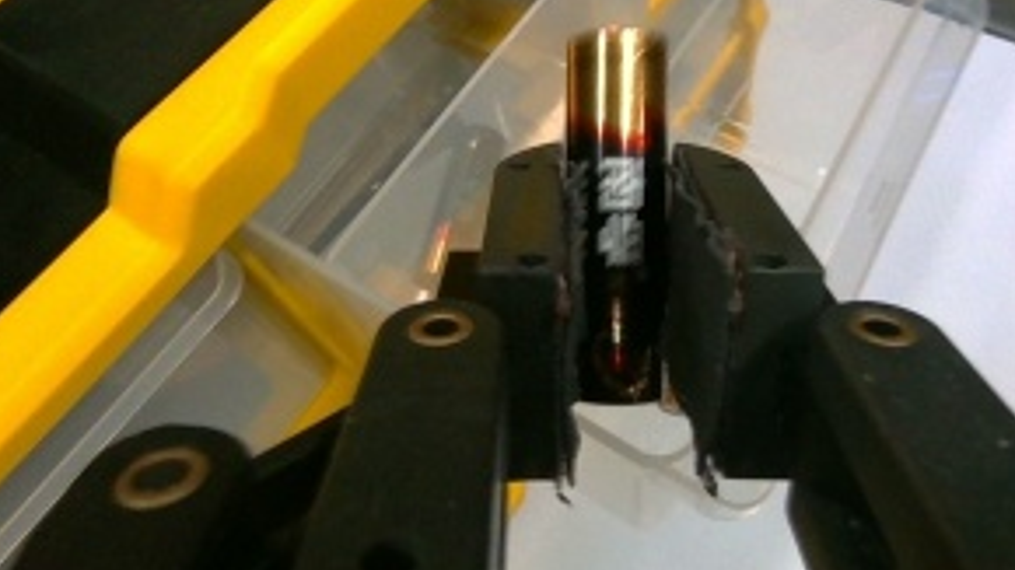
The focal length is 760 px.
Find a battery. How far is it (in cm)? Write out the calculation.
Location: (614, 54)
Edges: (612, 29), (624, 399)
Size in the image = √((624 - 612)² + (399 - 29)²) = 370 px
Real size ≈ 4.4 cm
Depth = focal length × real size / size in the image = 760 × 4.4 / 370 = 9.0 cm
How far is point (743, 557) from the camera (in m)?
0.359
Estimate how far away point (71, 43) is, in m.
0.136
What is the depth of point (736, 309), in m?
0.073
